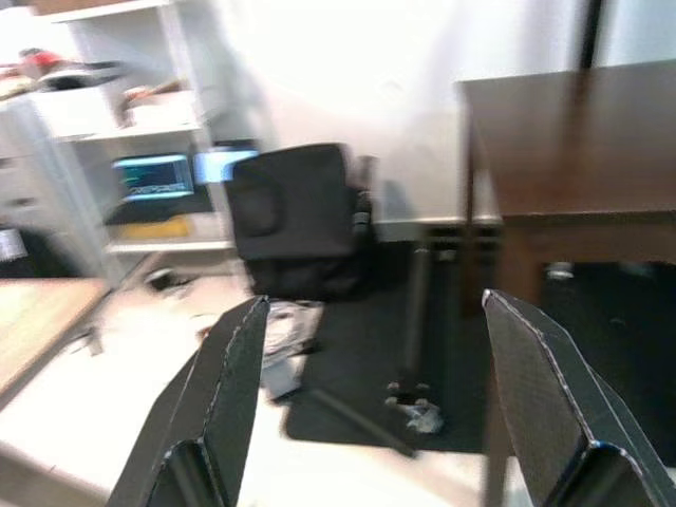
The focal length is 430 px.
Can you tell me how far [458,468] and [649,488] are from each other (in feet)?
3.000

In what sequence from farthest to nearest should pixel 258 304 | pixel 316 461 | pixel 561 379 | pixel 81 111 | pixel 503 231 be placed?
pixel 81 111
pixel 316 461
pixel 503 231
pixel 258 304
pixel 561 379

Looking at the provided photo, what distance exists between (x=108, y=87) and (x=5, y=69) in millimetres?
335

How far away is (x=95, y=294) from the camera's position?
15.57 inches

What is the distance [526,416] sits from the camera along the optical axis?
85mm

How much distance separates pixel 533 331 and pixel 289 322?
1.221 meters

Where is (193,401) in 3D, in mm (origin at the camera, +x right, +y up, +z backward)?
(-25, -25, -72)

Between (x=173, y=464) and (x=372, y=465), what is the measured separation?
3.026 ft

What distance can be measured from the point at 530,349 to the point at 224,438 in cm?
6.0

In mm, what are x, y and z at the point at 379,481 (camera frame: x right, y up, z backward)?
(74, -458, -857)

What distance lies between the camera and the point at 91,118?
124.2 cm

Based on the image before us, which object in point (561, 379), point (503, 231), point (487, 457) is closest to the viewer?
point (561, 379)

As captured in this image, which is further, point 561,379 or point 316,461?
point 316,461

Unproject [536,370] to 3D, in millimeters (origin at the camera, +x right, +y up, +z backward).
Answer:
(37, -23, -83)

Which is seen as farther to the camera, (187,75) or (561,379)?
(187,75)

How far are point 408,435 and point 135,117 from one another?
3.708 ft

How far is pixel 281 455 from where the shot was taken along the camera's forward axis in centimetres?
93.4

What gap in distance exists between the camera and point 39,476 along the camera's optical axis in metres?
0.444

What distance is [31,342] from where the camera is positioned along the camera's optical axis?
13.32 inches

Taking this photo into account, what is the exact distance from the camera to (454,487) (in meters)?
0.830

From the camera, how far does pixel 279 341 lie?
121.3cm

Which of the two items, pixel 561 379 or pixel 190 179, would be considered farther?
pixel 190 179

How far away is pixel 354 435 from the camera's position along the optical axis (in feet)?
3.079
